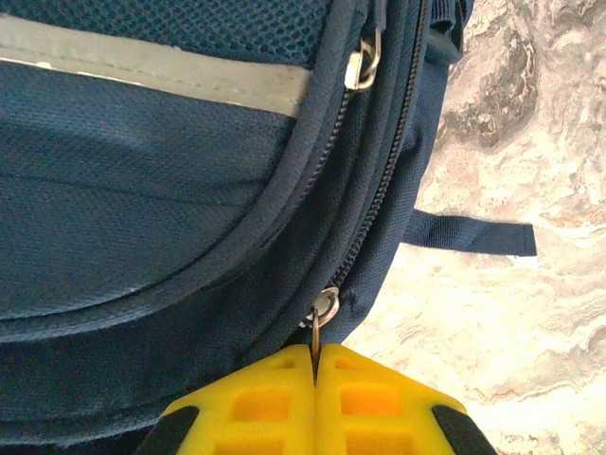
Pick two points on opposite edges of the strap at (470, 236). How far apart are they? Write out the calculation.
True span ≈ 2.3 cm
Opposite edges: (468, 251), (473, 219)
Span in the image = √((473 − 468)² + (251 − 219)²) = 32 px
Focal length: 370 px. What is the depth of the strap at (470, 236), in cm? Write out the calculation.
Depth = focal length × true span ÷ span in the image = 370 × 2.3 ÷ 32 = 26.6 cm
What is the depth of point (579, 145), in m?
0.306
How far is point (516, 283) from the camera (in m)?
0.271
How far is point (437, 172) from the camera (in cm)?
25.3
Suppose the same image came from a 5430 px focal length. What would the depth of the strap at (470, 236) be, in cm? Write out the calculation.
Depth = focal length × true span ÷ span in the image = 5430 × 2.3 ÷ 32 = 390.3 cm
